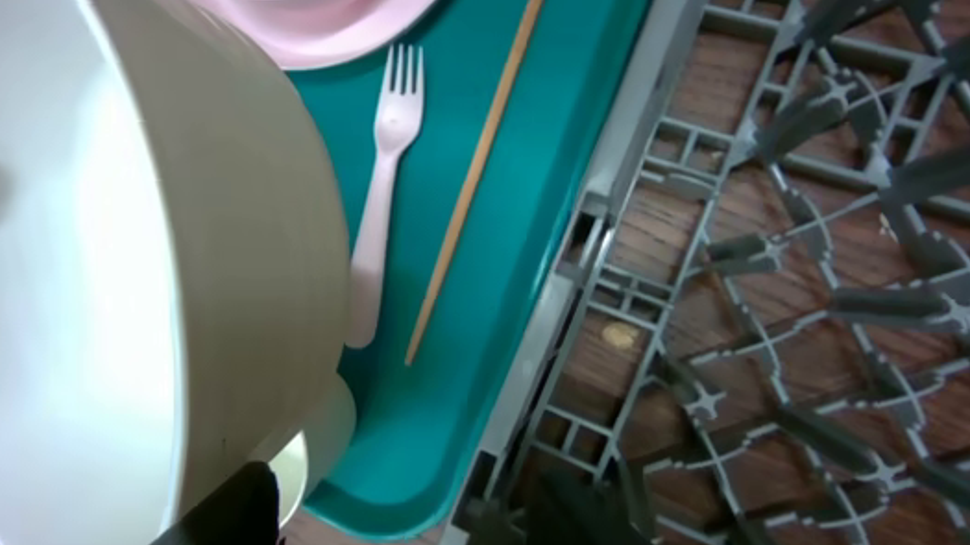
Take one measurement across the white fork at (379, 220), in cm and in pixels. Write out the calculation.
Physical size ≈ 16.1 cm
Edge pixels: (357, 348), (411, 47)
Size in the image = sqrt((411 - 357)^2 + (348 - 47)^2) = 306 px
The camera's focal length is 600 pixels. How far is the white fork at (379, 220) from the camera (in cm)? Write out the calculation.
Depth = focal length * physical size / size in the image = 600 * 16.1 / 306 = 31.6 cm
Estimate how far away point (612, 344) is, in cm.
28.4
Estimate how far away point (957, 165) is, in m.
0.232
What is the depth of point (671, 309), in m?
0.265
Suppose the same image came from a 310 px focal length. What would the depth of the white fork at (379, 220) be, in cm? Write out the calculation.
Depth = focal length * physical size / size in the image = 310 * 16.1 / 306 = 16.3 cm
